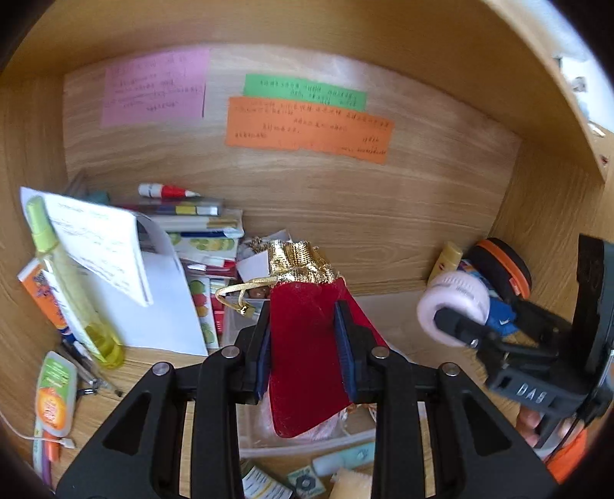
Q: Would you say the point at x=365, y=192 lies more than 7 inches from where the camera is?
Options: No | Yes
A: Yes
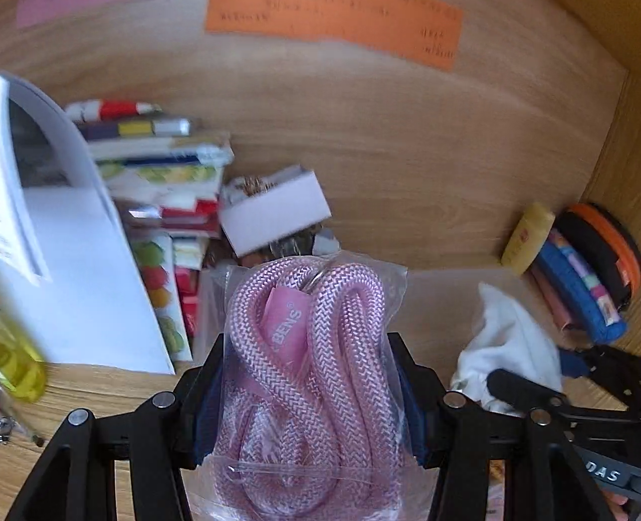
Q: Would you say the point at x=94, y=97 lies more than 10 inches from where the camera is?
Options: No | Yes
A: No
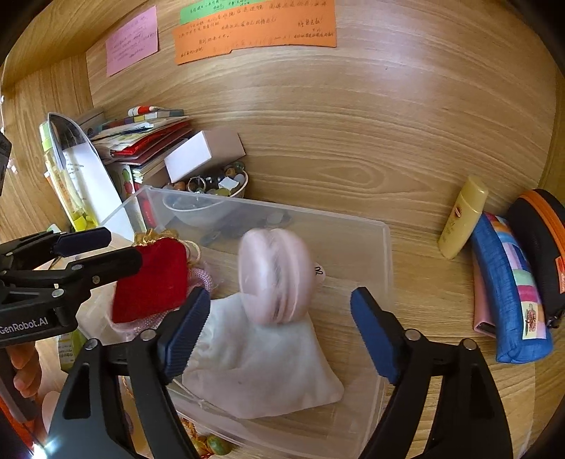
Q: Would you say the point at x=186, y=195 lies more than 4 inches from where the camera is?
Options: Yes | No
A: Yes
